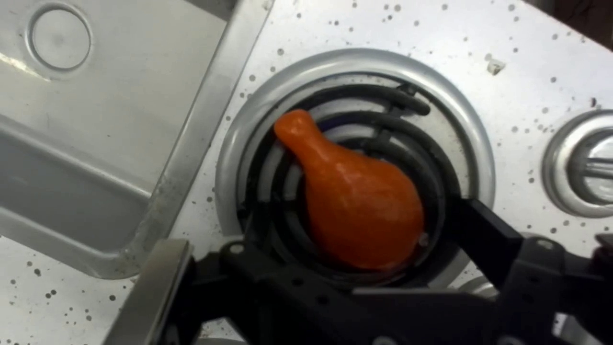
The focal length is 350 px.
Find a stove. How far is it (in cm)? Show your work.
Position in the image: (388, 109)
Opposite edges: (240, 111), (445, 205)
Size in pixels = √((445 - 240)² + (205 - 111)²) = 226 px
Physical size ≈ 9.9 cm
Depth = focal length · physical size / size in pixels = 350 · 9.9 / 226 = 15.3 cm
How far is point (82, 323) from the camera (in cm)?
18.6
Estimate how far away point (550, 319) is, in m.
0.08
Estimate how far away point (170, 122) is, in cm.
23.2
